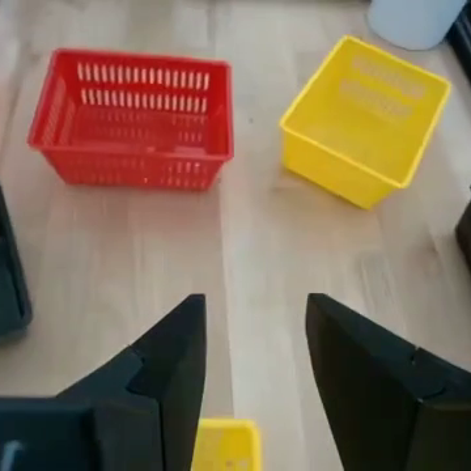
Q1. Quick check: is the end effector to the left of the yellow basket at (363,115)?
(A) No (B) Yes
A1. B

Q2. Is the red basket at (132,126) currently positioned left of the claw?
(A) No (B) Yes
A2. B

